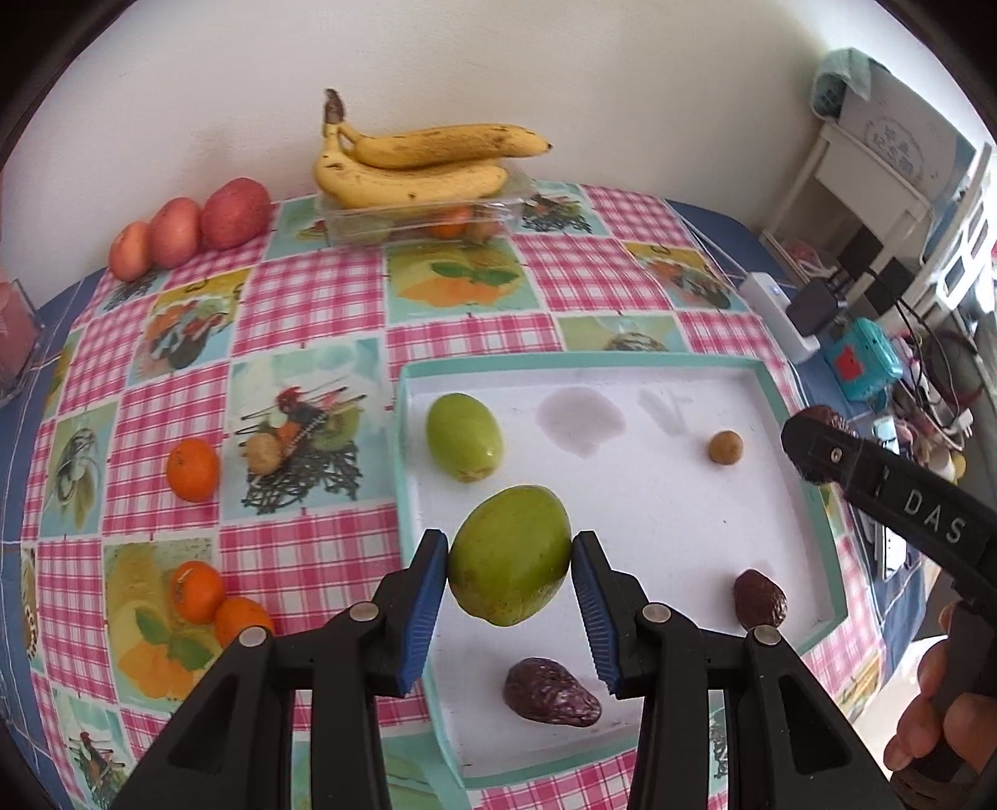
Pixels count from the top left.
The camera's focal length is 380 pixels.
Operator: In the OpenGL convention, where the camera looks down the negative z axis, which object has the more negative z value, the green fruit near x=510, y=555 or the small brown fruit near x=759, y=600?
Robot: The small brown fruit
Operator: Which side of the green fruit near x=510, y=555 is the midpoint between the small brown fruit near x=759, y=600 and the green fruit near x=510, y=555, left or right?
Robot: Right
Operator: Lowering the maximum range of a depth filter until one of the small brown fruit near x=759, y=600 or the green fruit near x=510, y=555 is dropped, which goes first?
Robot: The small brown fruit
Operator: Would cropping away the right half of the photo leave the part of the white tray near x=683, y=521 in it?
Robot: No
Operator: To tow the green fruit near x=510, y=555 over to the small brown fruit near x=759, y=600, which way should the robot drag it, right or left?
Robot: Right
